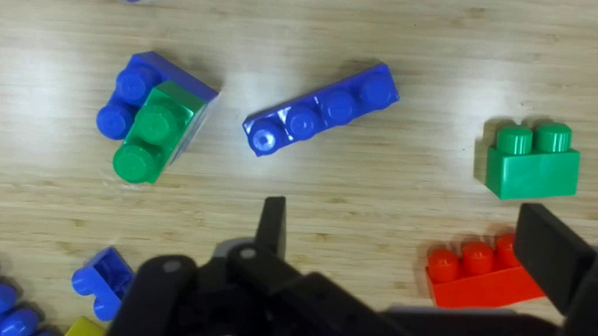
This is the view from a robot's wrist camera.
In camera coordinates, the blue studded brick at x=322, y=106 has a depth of 13.3 inches.
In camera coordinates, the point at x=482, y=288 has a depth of 15.7 inches.
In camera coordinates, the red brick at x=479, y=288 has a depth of 15.6 inches.
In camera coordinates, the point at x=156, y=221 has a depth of 16.2 inches.
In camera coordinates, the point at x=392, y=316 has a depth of 3.7 inches.
